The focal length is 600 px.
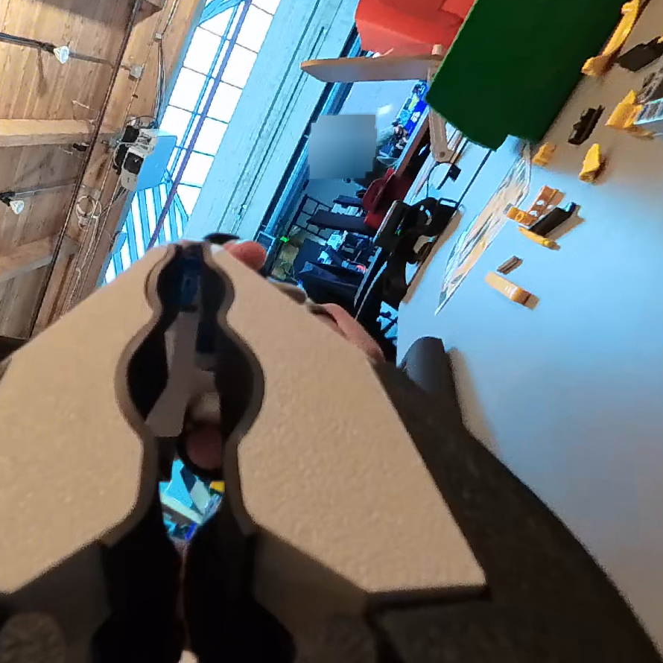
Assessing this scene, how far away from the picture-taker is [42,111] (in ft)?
14.490

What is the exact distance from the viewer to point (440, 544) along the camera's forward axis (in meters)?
0.074

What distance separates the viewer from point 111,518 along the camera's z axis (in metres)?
0.067

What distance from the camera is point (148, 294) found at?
0.107m

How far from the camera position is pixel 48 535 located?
64mm

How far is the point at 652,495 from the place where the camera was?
0.187 meters

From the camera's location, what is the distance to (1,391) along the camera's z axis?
81mm
